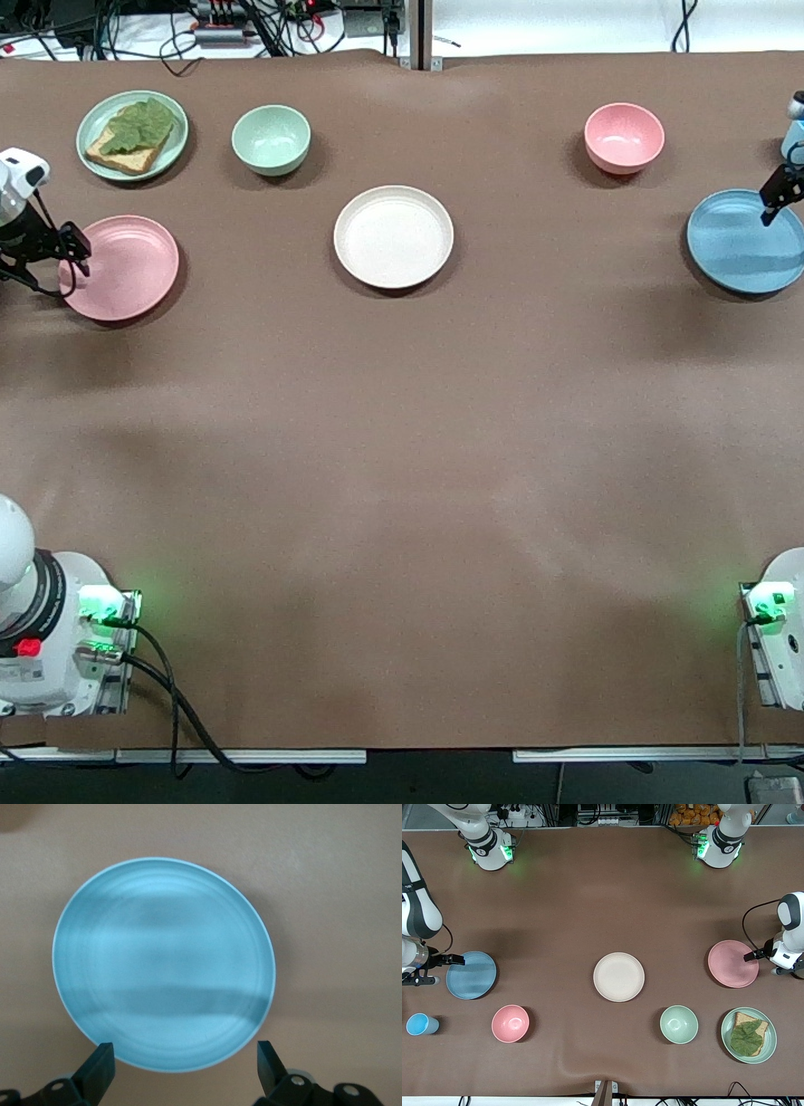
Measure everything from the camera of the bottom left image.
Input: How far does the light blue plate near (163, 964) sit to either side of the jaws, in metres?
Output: Left: 0.026 metres
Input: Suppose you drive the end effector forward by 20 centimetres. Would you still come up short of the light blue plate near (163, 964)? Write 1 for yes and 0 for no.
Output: 0
